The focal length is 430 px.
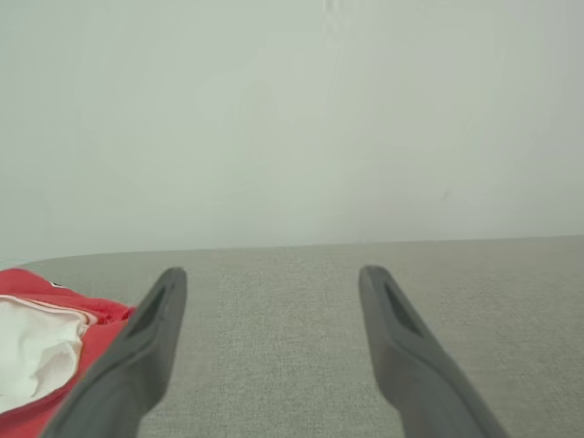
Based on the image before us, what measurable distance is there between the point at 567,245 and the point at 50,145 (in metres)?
0.635

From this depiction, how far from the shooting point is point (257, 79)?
21.81 inches

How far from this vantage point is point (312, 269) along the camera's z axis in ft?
1.310

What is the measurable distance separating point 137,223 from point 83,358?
1.272 ft

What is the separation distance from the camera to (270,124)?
0.572 meters

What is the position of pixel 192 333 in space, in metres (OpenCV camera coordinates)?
(-0.073, 0.084, 0.303)

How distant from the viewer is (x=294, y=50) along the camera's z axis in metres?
0.547

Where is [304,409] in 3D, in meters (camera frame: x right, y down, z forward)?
(0.007, 0.111, 0.235)

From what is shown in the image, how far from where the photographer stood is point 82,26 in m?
0.519

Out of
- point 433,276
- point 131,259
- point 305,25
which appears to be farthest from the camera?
point 305,25

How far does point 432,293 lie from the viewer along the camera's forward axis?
35.1 cm

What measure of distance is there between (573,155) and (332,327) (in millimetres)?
512

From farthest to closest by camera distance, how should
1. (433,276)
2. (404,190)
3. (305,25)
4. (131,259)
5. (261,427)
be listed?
1. (404,190)
2. (305,25)
3. (131,259)
4. (433,276)
5. (261,427)

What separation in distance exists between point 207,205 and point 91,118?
186 millimetres

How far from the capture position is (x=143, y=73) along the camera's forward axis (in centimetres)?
54.0

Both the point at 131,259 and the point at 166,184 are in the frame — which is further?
the point at 166,184

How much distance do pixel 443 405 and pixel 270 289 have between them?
0.296 meters

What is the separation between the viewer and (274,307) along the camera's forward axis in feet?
1.089

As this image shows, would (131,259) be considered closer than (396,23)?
Yes

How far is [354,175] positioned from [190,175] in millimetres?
228

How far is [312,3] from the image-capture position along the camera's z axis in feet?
1.753

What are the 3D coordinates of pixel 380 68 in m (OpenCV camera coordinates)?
(0.112, -0.189, 0.563)

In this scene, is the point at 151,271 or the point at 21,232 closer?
the point at 151,271
